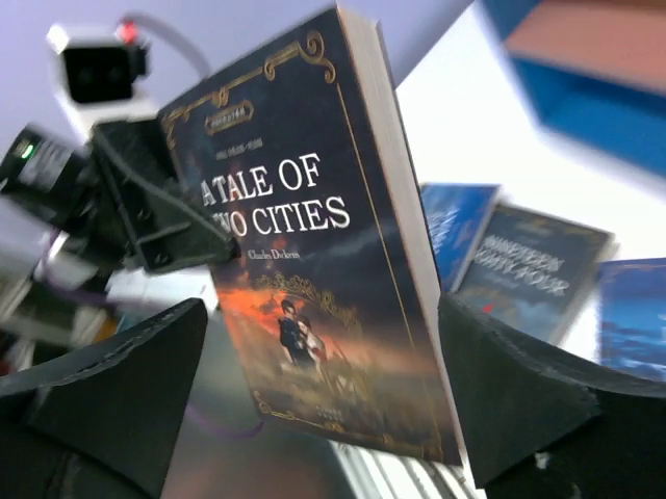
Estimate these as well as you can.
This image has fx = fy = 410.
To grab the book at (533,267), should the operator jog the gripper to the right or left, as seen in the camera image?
Right.
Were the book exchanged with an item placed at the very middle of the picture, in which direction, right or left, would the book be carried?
Left.
